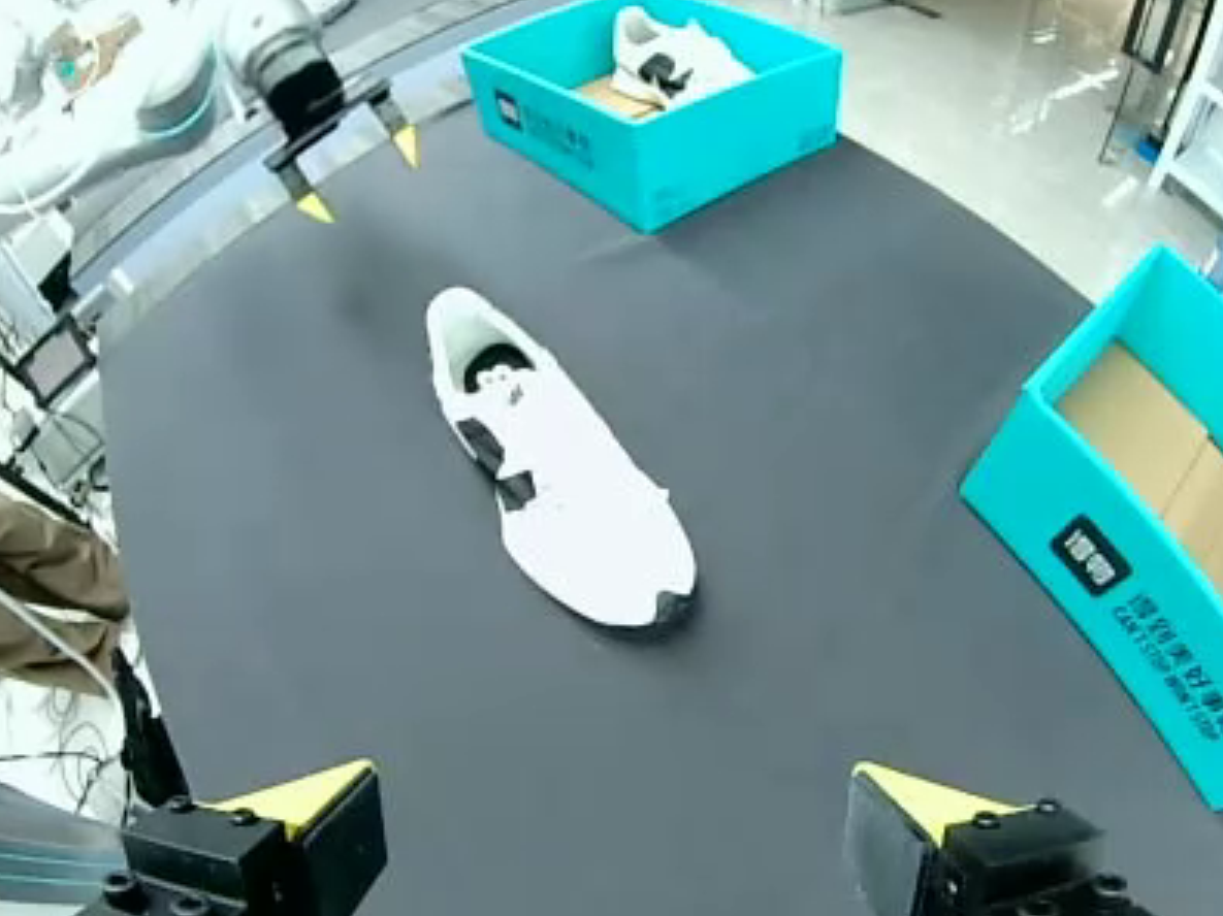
In this image, the depth of the sneaker is roughly 0.444 m.
The real width of the sneaker is roughly 0.096 m.
